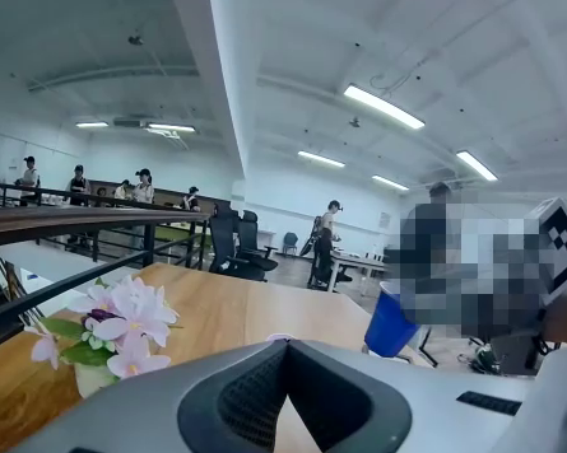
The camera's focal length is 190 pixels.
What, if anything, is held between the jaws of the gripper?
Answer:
Nothing visible.
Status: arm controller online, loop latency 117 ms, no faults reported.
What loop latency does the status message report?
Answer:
117 ms
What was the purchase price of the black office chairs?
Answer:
The price of the chairs cannot be determined from the photo.
How far away from the viewer does the blue cup at pixel column 390, row 325 sit? Tell me briefly.
Answer:
Depth: 0.18 meters.
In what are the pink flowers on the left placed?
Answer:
The pink flowers are in a small, pale pot.
